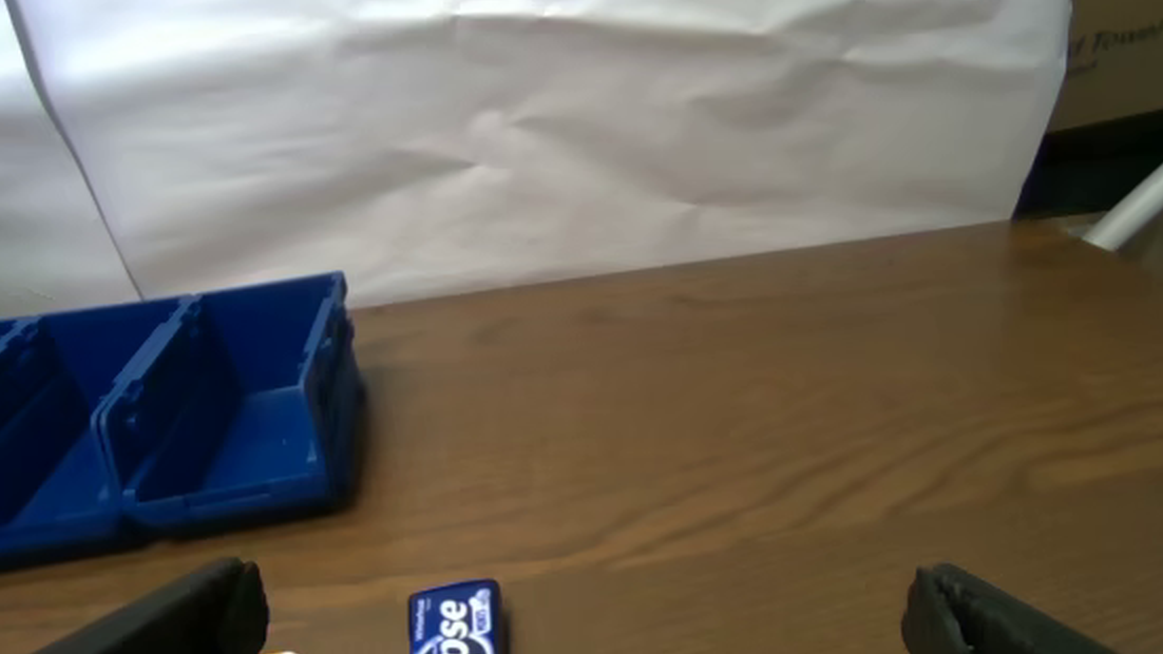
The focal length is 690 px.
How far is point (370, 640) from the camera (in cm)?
30.2
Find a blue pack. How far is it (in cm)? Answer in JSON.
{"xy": [456, 640], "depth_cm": 27.2}
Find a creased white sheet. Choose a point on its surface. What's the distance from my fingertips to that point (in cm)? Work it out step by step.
Where the fingertips would meet: pixel (593, 565), depth ≈ 9.9 cm
Creased white sheet: pixel (433, 127), depth ≈ 53.6 cm
Forward = object depth − fingertip depth = 53.6 − 9.9 = 43.7 cm
Right of the fingertips ≈ -12.3 cm
Down from the fingertips ≈ -20.6 cm
Straight-line distance = √(forward² + right² + down²) = √(43.7² + (-12.3)² + (-20.6)²) = 49.9 cm
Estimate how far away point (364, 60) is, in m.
0.502
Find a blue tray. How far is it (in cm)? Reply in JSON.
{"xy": [153, 416], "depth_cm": 36.7}
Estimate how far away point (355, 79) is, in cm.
50.8
